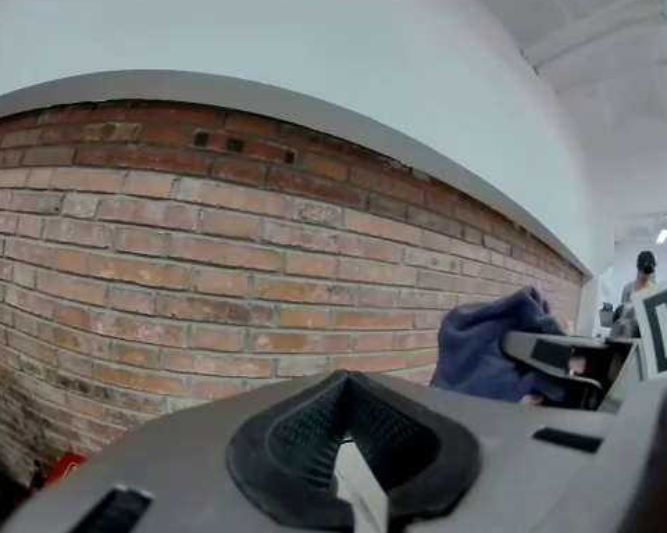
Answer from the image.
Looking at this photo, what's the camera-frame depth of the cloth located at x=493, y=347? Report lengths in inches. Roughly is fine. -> 6 in
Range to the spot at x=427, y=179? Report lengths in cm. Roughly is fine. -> 57 cm
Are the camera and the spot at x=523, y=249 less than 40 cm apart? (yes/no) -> No
